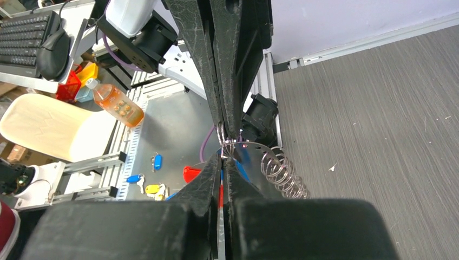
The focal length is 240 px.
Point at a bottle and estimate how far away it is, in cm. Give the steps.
Pixel: (113, 103)
Edges: (87, 81), (141, 121)
Size in the image = √((141 - 87)² + (121 - 81)²) = 67 px
Physical size ≈ 20.4 cm
Distance from the camera = focal length · physical size / size in the image = 240 · 20.4 / 67 = 73.1 cm
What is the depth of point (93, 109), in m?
2.473
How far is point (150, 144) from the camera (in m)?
0.752
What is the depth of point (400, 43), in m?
0.591
